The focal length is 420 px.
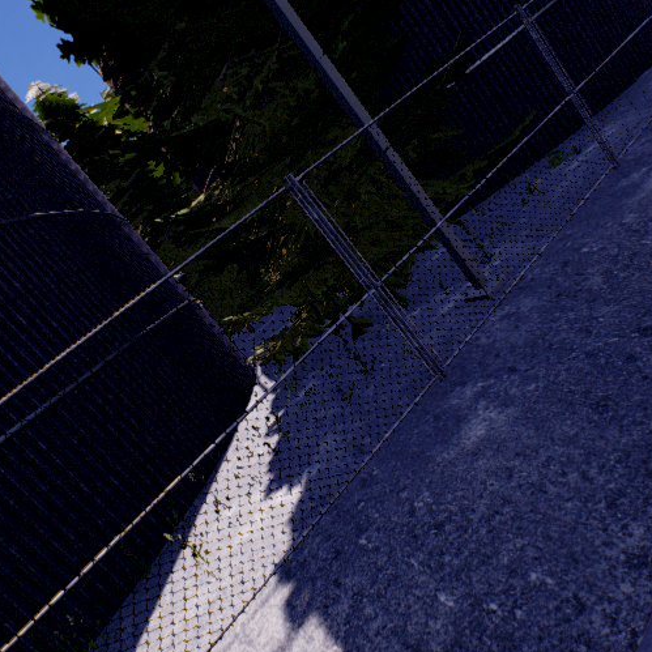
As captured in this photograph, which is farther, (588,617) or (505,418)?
(505,418)

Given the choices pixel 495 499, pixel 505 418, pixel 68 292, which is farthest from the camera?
pixel 68 292

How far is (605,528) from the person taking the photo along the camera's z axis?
3088 millimetres

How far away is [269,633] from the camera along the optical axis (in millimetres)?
3922

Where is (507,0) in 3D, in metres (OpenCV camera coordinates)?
(4.49, -8.09, 10.13)

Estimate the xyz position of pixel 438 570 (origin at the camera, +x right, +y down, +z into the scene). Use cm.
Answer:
(87, 191, 344)

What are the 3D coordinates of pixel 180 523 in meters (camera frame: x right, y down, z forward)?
(-2.51, 3.37, 7.28)

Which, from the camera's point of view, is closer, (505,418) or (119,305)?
(505,418)

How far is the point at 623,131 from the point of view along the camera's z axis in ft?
28.0

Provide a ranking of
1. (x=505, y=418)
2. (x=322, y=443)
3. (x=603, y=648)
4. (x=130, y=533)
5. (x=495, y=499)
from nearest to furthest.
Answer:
(x=603, y=648) → (x=495, y=499) → (x=505, y=418) → (x=322, y=443) → (x=130, y=533)

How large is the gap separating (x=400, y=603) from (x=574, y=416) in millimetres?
2147

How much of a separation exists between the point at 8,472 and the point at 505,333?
7.04 metres

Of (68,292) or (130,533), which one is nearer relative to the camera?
(130,533)

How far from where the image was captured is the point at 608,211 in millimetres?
6183

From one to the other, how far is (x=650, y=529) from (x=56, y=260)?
921 cm

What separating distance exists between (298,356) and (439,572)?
6.18 meters

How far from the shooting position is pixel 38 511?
5.95m

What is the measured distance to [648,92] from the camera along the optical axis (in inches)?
377

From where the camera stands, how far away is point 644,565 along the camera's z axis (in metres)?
2.78

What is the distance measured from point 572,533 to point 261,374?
386 inches

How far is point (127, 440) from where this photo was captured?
7.23m

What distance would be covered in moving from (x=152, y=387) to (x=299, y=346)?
3188mm

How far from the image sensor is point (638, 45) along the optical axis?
1116cm
